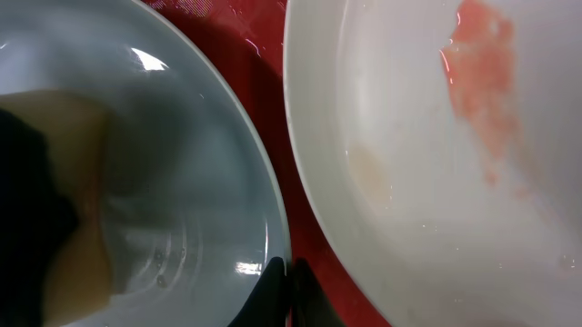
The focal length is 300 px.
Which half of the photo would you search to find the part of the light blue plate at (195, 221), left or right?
Left.
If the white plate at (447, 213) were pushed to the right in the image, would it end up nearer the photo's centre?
No.
